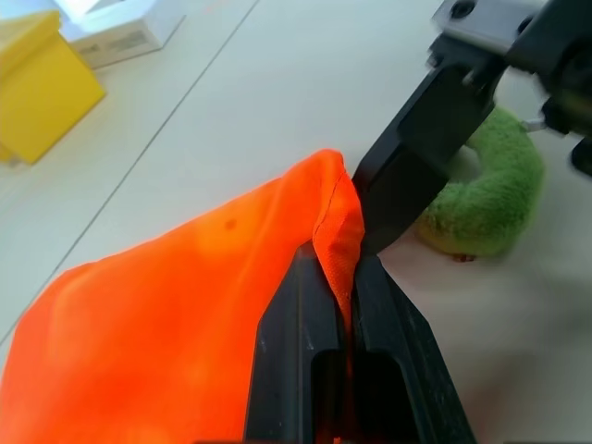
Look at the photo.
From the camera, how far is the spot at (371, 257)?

77mm.

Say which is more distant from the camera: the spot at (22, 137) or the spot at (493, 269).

The spot at (22, 137).

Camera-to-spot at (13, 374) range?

147mm.

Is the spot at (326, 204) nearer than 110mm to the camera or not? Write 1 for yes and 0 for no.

1

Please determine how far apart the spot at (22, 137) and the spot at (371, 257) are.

378mm.

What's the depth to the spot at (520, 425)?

102mm.

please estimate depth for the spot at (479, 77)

107mm.

